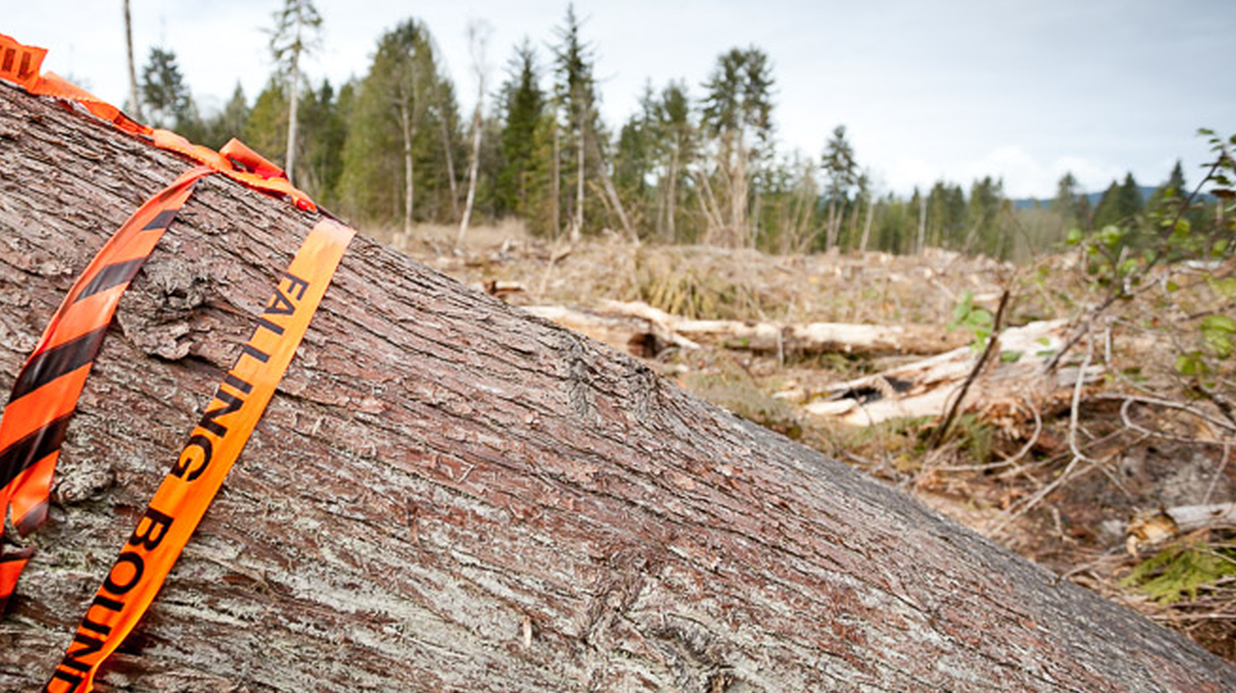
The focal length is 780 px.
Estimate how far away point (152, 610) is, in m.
1.10
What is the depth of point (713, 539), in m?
1.24
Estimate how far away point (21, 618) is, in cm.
108.5
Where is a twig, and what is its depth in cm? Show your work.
Position in the image: (974, 372)
Edges: (934, 446), (1010, 289)
Size in the image = √((1010 - 934)² + (446 - 289)²) = 174 px
True size ≈ 60.0 cm
Depth = focal length · true size / size in the image = 780 · 60.0 / 174 = 269.0 cm
